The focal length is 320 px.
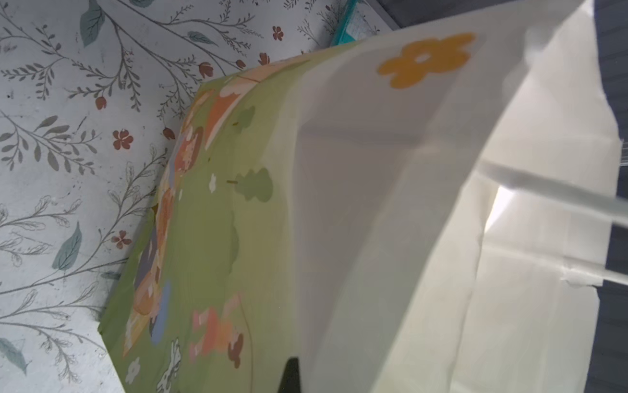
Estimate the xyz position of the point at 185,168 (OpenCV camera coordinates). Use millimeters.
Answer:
(-82, -17, 201)

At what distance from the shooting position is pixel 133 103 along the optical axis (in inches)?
10.90

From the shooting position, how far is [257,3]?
36.4 cm

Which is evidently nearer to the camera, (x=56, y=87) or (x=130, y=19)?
(x=56, y=87)

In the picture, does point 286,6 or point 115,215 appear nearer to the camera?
point 115,215

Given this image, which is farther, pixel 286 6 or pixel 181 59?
pixel 286 6

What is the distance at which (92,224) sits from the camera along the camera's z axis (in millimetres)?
254

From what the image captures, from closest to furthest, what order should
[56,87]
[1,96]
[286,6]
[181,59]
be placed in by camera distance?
[1,96] < [56,87] < [181,59] < [286,6]

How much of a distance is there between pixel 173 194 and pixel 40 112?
13.2cm

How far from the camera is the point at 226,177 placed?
150 millimetres

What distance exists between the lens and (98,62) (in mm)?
260

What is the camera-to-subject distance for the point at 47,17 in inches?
9.41

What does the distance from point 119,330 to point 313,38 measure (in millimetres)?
367

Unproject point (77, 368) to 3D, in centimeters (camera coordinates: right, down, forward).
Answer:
(-18.3, 12.4, 24.4)

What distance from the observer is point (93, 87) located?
258 millimetres

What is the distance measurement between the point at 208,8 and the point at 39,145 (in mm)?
196

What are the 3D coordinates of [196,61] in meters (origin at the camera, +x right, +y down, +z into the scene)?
(-0.117, -0.125, 0.316)

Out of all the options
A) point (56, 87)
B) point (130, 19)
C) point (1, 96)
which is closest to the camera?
point (1, 96)

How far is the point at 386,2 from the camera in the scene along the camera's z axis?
0.54 m

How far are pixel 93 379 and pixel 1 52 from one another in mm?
239

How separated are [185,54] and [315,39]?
0.18m

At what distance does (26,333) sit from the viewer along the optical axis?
22.6 cm

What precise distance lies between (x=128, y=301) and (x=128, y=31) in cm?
21.4
